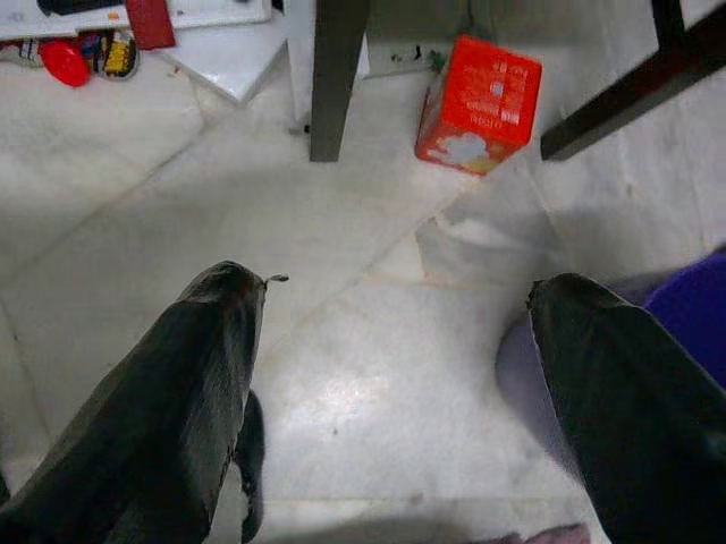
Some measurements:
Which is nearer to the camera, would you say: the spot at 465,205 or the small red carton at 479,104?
The small red carton at 479,104
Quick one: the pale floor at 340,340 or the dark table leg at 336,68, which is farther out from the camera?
The pale floor
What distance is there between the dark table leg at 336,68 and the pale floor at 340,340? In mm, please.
355 mm
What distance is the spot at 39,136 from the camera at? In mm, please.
576 mm
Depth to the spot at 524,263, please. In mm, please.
673 mm
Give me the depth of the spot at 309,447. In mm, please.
607 mm
